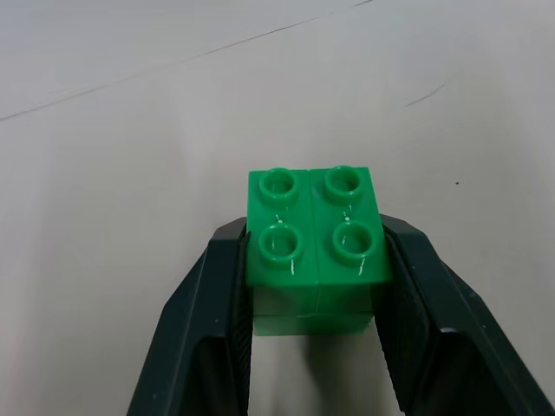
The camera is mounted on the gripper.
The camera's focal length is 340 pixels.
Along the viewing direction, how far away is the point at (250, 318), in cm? 7.9
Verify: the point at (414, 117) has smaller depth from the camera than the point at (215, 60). yes
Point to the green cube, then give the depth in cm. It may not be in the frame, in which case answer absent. (310, 243), 7.8 cm
